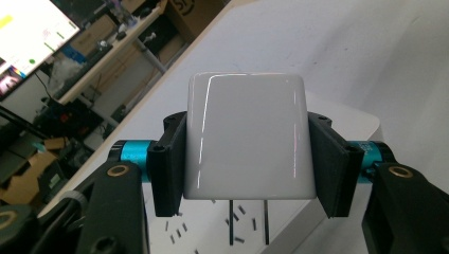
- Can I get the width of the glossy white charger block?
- 41 mm.
